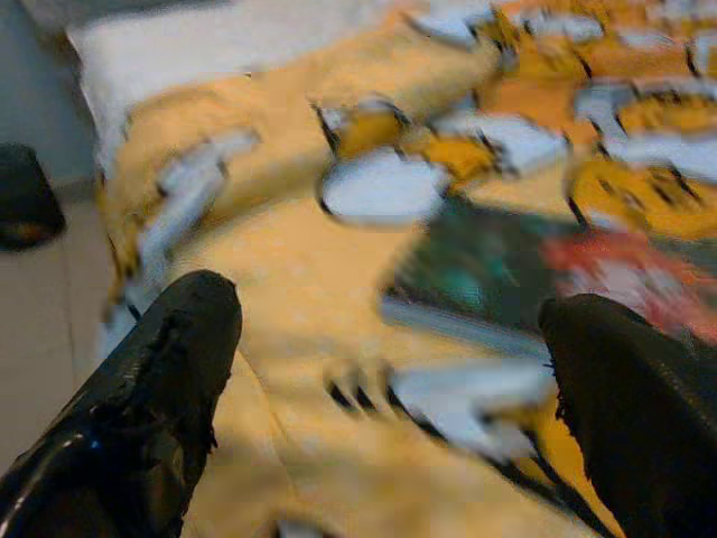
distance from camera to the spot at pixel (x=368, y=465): 219 mm
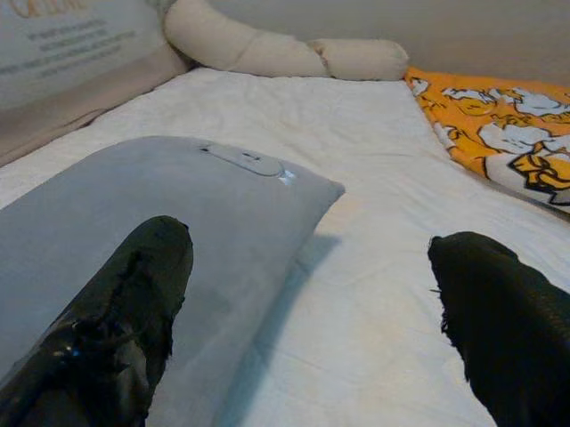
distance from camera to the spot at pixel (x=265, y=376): 298 mm
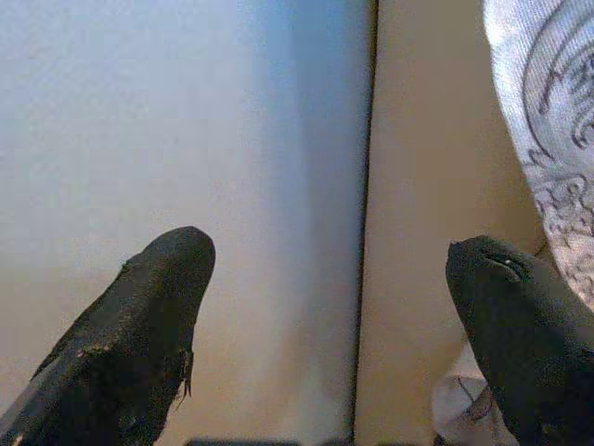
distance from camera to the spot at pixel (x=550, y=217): 193 mm
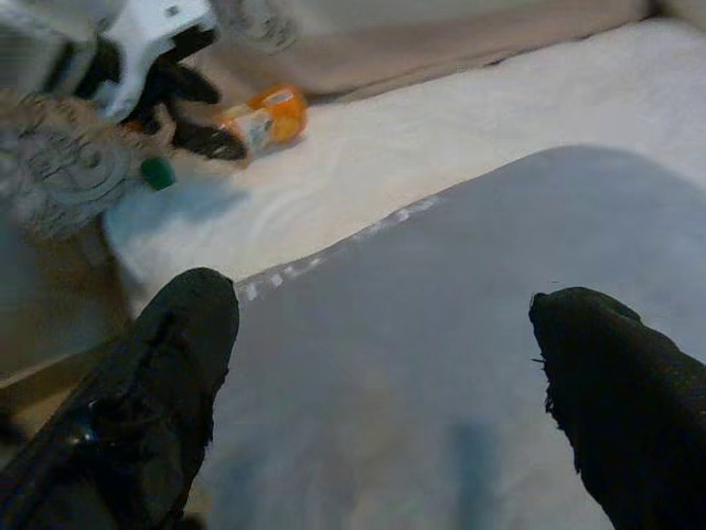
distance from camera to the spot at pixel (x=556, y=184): 284 mm
